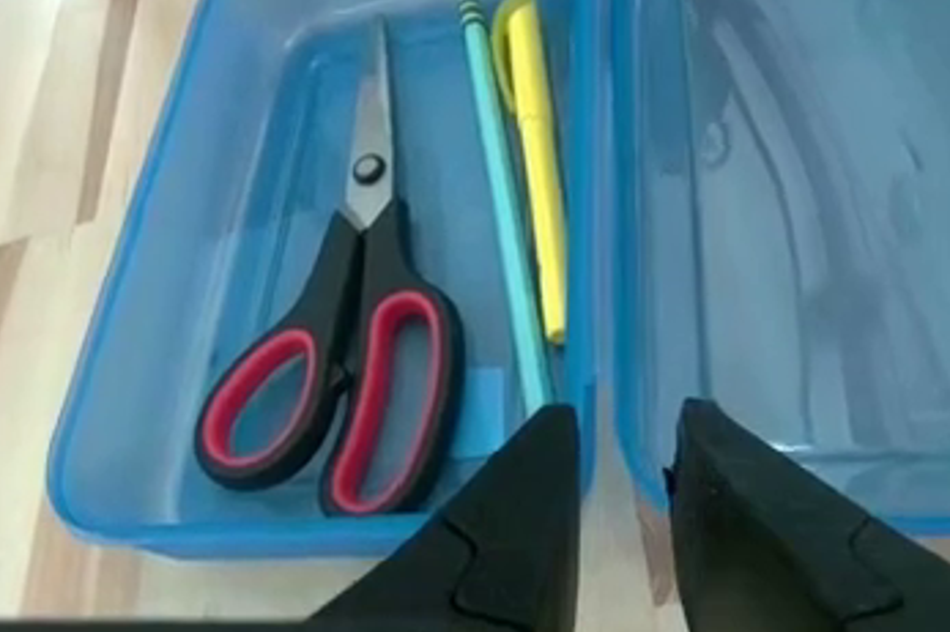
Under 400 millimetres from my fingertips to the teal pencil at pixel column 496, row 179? yes
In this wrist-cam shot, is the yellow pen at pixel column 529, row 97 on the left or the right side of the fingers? left
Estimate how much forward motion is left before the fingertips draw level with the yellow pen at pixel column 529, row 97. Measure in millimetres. 184
